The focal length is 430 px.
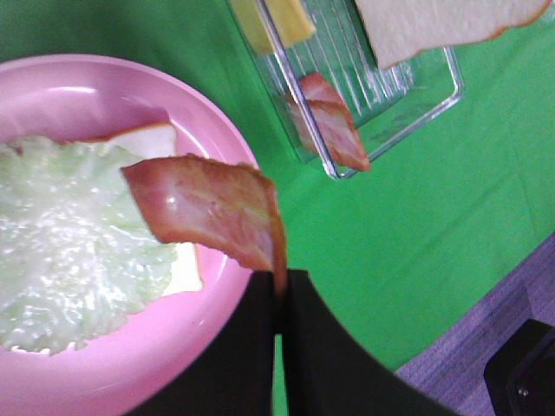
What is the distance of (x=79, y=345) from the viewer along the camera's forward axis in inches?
9.35

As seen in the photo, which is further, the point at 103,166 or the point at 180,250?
the point at 180,250

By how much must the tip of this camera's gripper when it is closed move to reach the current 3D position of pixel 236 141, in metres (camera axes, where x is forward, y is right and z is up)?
(0.138, -0.024, 0.061)

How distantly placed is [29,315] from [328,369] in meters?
0.206

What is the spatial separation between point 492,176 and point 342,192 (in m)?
0.187

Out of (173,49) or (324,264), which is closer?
(173,49)

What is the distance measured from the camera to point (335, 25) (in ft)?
1.049

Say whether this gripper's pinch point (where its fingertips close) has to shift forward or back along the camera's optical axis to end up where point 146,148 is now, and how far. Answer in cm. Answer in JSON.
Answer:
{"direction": "forward", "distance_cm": 11.9}

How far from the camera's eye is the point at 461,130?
401 millimetres

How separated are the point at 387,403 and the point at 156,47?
0.247 meters

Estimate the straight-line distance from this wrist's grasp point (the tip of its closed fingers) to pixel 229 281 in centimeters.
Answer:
17.2

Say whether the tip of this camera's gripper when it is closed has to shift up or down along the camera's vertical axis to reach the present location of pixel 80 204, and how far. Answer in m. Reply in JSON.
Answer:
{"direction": "up", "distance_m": 0.023}

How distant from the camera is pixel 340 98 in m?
0.321

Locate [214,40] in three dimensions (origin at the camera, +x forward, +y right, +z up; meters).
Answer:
(0.277, -0.039, 0.096)

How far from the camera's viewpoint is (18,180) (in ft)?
0.698

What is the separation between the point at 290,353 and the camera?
0.311 ft

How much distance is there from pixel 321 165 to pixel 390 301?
147 millimetres

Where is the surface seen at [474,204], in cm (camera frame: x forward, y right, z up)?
(42.3, 19.5, -1.5)

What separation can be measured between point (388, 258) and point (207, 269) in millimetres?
172

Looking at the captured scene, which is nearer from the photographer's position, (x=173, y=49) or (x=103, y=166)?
(x=103, y=166)

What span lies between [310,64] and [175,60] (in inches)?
3.95

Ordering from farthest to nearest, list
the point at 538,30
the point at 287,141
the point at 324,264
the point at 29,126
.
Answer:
1. the point at 538,30
2. the point at 324,264
3. the point at 287,141
4. the point at 29,126

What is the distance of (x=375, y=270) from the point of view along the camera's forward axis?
1.218ft

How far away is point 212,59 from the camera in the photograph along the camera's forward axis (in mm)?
278

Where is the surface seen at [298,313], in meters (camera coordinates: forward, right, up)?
(0.092, 0.005, -0.027)

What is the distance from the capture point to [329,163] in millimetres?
275

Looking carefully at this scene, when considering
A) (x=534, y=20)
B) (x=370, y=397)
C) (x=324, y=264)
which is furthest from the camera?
(x=324, y=264)
